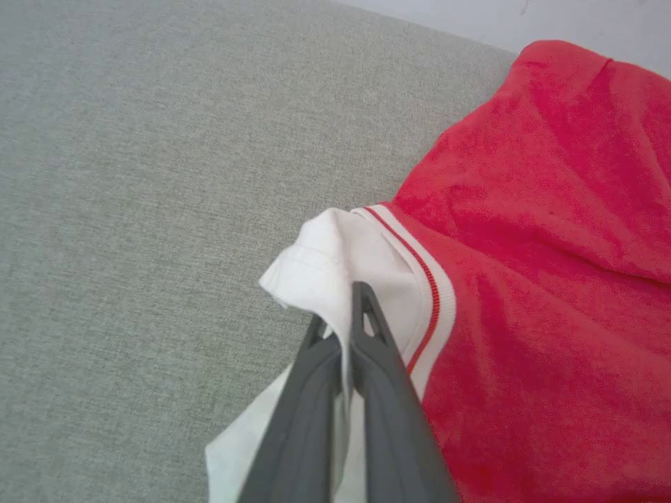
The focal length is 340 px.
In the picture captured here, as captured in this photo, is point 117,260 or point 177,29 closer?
point 117,260

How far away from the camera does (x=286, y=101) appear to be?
213 millimetres

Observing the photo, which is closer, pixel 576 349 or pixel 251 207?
pixel 576 349

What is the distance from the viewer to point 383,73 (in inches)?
9.63

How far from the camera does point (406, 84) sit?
0.240 m

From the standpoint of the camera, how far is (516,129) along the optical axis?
8.24 inches

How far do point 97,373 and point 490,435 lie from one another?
0.500 ft

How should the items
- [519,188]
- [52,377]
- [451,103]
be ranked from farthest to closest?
[451,103] → [519,188] → [52,377]

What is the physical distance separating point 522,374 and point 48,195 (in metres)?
0.227

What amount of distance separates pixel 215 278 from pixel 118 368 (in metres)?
0.049

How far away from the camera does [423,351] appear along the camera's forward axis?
131mm

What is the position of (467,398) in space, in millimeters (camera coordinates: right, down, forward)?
(52, 58, 133)

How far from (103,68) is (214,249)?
0.153m

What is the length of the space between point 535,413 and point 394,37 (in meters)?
0.292

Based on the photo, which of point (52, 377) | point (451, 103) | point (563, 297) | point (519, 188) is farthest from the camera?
point (451, 103)

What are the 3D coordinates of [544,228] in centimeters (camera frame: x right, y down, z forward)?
(10.6, -1.2, 16.7)

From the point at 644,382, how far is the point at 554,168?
4.78 inches

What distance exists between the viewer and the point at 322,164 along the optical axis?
0.188 metres

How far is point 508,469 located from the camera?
0.127 meters

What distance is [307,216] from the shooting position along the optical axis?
171 mm

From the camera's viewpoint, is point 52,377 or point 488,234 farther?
point 488,234

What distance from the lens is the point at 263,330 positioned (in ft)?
0.482

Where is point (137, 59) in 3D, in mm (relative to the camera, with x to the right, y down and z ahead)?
(-126, -122, 221)
